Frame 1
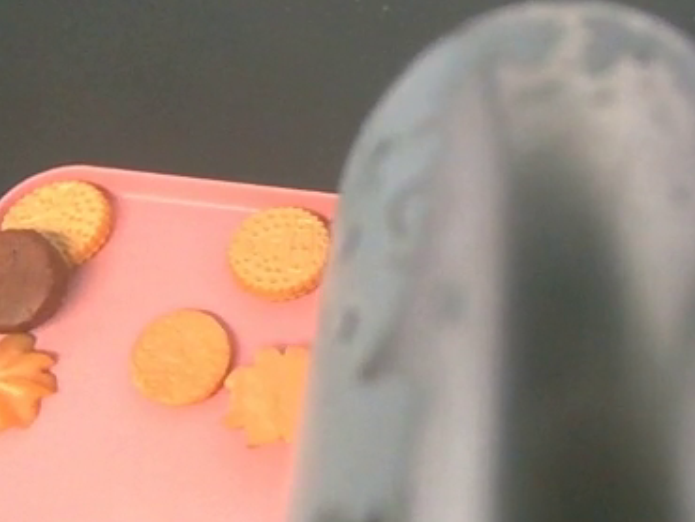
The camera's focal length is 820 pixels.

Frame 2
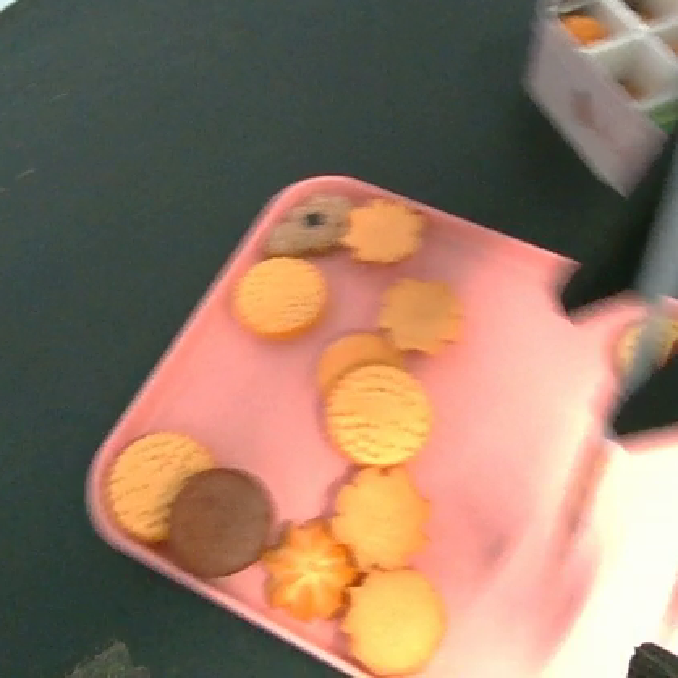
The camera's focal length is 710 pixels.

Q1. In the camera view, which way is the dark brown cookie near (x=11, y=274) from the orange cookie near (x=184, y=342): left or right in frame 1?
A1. left

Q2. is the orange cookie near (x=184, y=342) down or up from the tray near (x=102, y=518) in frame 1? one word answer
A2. up

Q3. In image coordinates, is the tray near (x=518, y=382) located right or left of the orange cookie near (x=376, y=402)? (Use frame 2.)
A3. right

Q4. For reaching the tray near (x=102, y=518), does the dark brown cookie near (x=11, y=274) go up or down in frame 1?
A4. down

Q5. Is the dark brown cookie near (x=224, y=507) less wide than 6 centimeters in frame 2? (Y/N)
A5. Y

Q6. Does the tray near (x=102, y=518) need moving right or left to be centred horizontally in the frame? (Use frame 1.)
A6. right

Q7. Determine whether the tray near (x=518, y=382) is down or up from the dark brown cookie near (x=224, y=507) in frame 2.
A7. up

